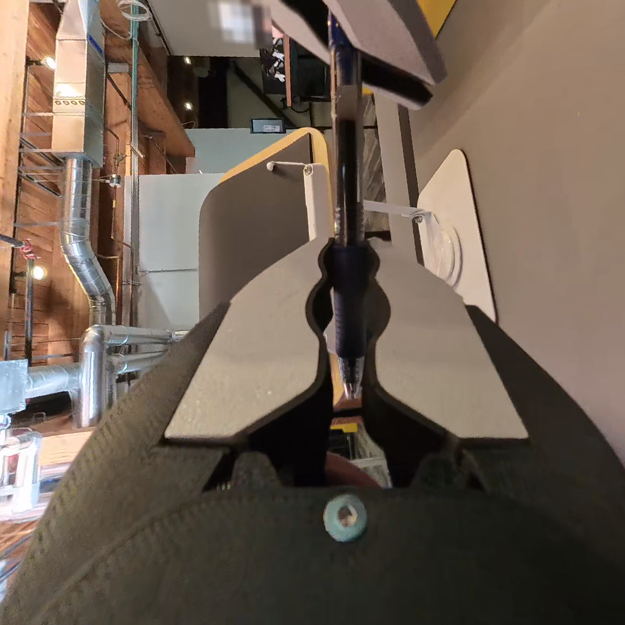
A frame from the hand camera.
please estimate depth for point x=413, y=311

roughly 89 millimeters

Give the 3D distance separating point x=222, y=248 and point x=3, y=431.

roughly 2747 millimeters

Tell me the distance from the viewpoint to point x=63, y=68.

roughly 3196 millimeters

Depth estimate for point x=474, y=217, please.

roughly 356 millimeters

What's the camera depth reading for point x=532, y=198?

roughly 266 millimeters

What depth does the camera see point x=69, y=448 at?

roughly 2733 millimeters

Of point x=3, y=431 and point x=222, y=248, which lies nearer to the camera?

point x=222, y=248

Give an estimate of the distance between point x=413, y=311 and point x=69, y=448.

roughly 3243 millimeters

